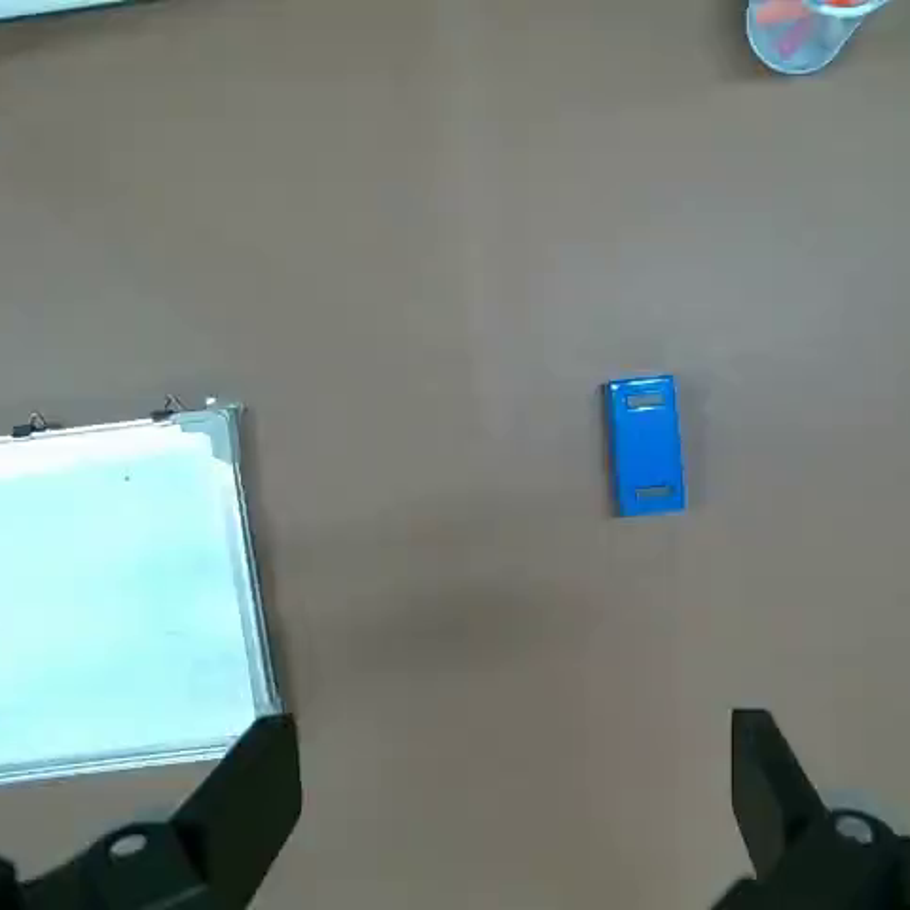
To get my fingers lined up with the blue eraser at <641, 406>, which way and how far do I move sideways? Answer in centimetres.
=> right 7.0 cm
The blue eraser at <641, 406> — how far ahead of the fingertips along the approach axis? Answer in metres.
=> 0.429 m
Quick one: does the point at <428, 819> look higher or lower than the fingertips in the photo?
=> lower
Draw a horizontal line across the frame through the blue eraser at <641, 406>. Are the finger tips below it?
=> yes
